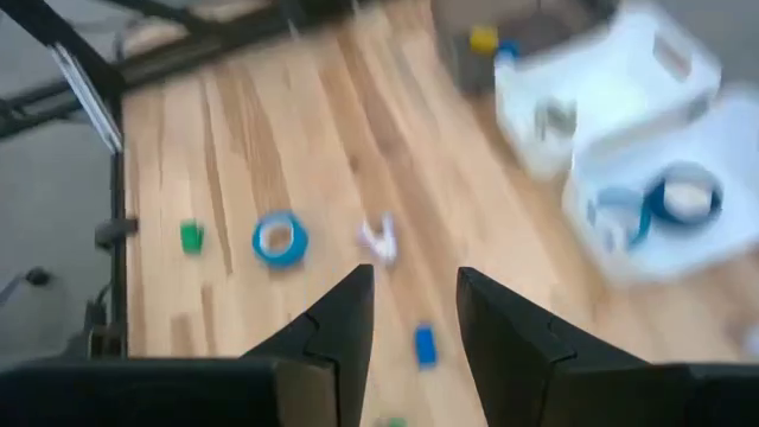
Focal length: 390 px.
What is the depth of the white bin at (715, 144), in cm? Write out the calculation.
Actual size ≈ 14.1 cm
Edge pixels: (655, 137), (709, 263)
Apparent size = √((709 - 655)² + (263 - 137)²) = 137 px
Distance from the camera = focal length × actual size / apparent size = 390 × 14.1 / 137 = 40.1 cm
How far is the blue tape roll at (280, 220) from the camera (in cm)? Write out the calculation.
Actual size ≈ 6.8 cm
Edge pixels: (262, 217), (295, 262)
Apparent size = √((295 - 262)² + (262 - 217)²) = 56 px
Distance from the camera = focal length × actual size / apparent size = 390 × 6.8 / 56 = 47.4 cm
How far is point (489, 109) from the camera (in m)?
0.510
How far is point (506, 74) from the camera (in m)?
0.446
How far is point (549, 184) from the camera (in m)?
0.453
